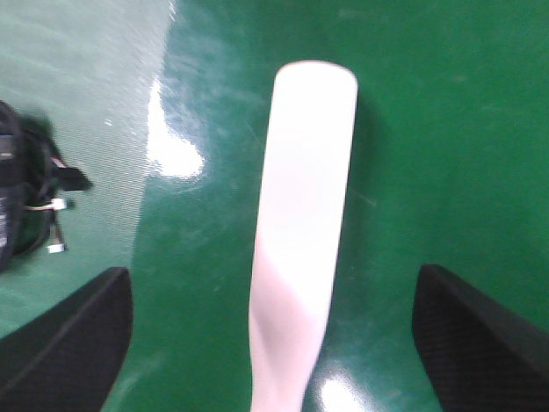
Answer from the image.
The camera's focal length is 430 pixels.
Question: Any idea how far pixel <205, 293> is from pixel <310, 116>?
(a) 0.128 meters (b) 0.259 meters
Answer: (a) 0.128 meters

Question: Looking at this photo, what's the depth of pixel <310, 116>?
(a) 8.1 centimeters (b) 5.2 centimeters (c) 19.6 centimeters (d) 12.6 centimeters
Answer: (c) 19.6 centimeters

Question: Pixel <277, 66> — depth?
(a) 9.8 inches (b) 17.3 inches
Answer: (a) 9.8 inches

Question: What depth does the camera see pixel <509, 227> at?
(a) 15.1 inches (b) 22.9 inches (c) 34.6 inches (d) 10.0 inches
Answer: (d) 10.0 inches

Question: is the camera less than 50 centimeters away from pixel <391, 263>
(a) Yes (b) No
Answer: (a) Yes

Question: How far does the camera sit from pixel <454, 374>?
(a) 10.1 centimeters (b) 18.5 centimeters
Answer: (a) 10.1 centimeters

